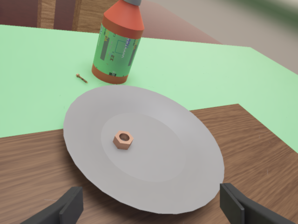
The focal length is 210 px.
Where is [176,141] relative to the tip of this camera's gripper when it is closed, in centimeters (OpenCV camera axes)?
(3.6, -1.7, 14.1)

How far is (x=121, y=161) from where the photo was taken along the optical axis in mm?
221

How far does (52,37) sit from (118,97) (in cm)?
21.2

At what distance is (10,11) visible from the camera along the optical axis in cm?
214.9

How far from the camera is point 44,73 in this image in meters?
0.30

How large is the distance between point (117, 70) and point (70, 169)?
17.9cm

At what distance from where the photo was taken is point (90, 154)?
0.665 feet

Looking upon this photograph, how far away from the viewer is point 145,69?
43.2 centimetres

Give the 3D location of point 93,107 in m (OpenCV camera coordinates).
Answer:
(-0.068, -0.005, 0.258)

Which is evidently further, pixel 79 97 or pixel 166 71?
pixel 166 71

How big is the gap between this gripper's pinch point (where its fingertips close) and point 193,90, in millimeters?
325

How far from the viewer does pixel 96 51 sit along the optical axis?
0.33m

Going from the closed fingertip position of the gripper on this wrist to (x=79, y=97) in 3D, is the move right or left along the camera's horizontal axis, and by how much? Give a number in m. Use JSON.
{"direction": "left", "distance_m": 0.085}

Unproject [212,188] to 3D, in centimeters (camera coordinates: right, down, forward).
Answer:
(6.6, 7.9, 21.5)

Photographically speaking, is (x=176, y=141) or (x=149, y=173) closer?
(x=149, y=173)

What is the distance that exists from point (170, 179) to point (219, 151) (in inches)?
3.24

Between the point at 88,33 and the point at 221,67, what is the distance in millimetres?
398

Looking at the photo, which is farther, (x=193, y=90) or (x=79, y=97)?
(x=193, y=90)

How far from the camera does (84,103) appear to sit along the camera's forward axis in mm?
250

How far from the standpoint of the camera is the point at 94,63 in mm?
336

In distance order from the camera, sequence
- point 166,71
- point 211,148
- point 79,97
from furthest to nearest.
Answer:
point 166,71, point 211,148, point 79,97

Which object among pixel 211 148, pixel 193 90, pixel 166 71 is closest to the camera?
pixel 211 148

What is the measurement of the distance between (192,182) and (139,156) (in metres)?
0.06

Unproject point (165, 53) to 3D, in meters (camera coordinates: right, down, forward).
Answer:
(0.043, -0.155, 0.551)

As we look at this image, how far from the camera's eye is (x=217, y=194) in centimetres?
24.0

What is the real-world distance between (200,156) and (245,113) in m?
0.23
